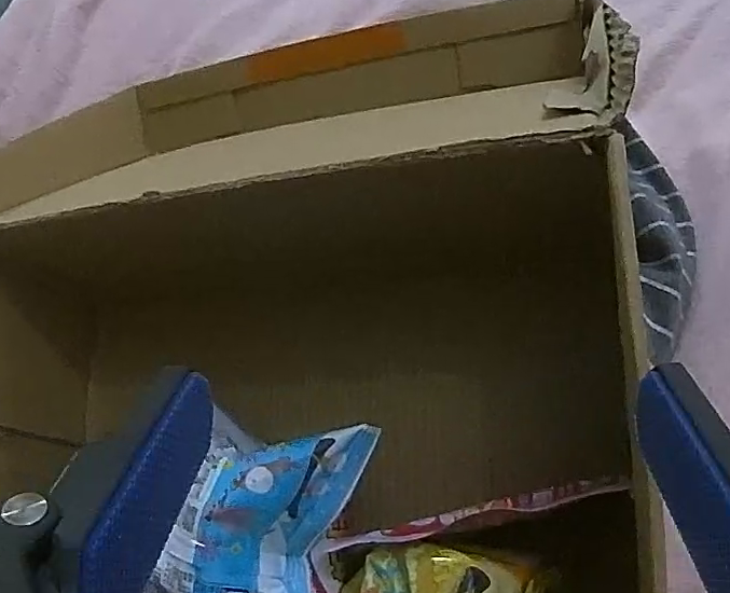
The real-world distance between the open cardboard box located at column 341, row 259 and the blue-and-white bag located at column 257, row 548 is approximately 120 mm.
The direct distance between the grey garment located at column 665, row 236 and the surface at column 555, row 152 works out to 113 mm.
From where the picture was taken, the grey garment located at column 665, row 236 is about 267 mm away.
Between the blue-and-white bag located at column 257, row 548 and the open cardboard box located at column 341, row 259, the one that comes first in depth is the blue-and-white bag.
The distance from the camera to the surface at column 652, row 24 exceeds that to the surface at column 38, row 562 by 310 mm.
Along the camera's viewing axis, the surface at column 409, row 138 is 219 mm out.
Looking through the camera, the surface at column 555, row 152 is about 184 mm away.
